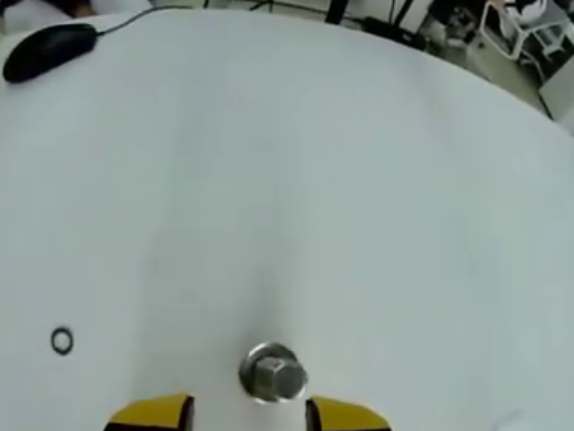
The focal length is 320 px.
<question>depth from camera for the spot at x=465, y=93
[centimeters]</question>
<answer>36.8 cm</answer>
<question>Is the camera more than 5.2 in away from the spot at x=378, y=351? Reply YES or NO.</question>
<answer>YES</answer>
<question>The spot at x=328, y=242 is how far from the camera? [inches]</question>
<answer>9.0 in</answer>
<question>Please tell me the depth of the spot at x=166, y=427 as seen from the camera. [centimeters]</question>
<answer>6.8 cm</answer>
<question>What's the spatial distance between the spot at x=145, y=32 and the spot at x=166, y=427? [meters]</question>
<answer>0.354 m</answer>
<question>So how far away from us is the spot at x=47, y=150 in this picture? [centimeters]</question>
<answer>20.7 cm</answer>
